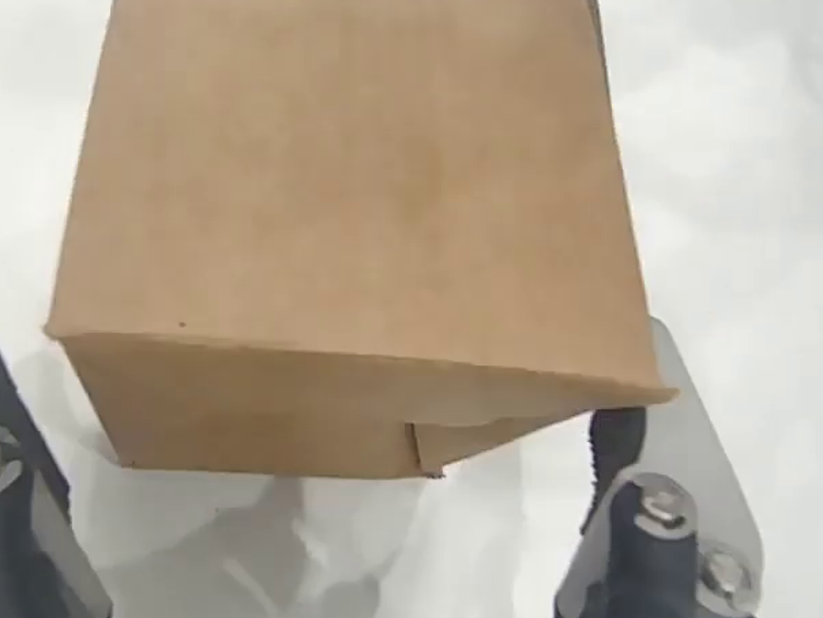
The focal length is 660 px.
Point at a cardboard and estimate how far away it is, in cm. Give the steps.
Pixel: (352, 236)
Opposite edges: (81, 155), (638, 267)
Size in the image = sqrt((638 - 81)^2 + (267 - 155)^2) = 568 px
Real size: about 7.6 cm
Depth = focal length * real size / size in the image = 660 * 7.6 / 568 = 8.8 cm
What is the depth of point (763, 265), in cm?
21.5
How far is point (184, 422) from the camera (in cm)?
10.6
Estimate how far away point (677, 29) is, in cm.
24.9
